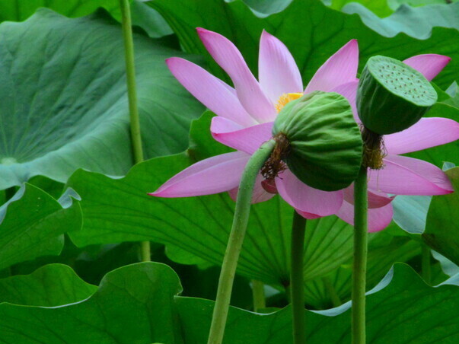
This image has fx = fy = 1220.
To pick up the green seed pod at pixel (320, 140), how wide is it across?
Roughly 2.8 inches.

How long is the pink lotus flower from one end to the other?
Roughly 9.2 inches.

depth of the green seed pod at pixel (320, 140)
Roughly 33.8 inches.

